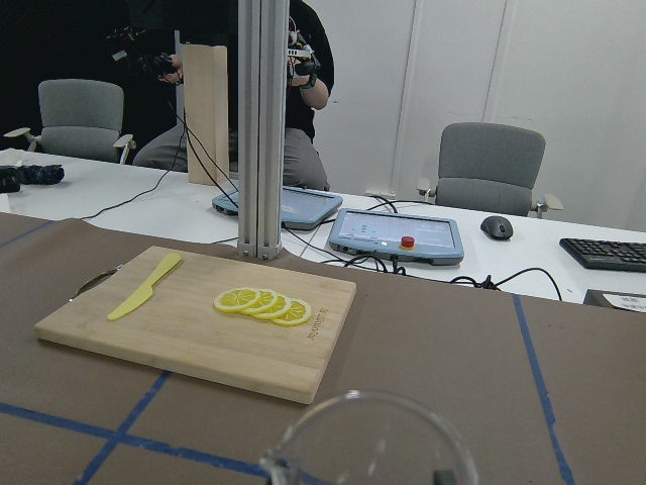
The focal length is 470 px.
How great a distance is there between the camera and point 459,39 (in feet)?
7.57

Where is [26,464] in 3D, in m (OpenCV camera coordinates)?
(-0.248, 0.186, 0.386)

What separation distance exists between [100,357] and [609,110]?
2.55 m

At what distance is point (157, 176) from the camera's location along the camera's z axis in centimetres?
147.0

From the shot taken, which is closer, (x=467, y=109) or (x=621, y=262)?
(x=621, y=262)

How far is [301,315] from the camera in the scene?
0.58 meters

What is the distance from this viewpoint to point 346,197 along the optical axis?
1376 millimetres

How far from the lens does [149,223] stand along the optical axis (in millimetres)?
1125

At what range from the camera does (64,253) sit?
734 millimetres

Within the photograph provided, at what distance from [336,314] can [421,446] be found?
0.676 ft

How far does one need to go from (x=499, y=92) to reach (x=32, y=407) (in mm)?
2425

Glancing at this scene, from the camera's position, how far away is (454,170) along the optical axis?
2.13 meters

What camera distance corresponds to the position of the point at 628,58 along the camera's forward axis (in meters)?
2.19

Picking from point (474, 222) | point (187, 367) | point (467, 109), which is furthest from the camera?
point (467, 109)

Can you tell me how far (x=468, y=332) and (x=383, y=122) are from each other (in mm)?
2081

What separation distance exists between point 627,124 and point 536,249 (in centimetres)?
163.7

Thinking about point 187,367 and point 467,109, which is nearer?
point 187,367

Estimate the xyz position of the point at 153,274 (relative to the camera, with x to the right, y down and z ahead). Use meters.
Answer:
(-0.236, 0.046, 0.647)

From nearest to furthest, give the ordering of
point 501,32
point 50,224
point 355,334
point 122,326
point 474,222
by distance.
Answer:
point 122,326
point 355,334
point 50,224
point 474,222
point 501,32

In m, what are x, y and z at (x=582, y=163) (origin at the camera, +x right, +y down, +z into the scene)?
(1.339, -0.402, 2.413)

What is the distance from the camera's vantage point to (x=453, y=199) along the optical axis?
2098mm

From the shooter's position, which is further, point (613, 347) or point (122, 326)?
point (613, 347)

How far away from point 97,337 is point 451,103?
2274 mm
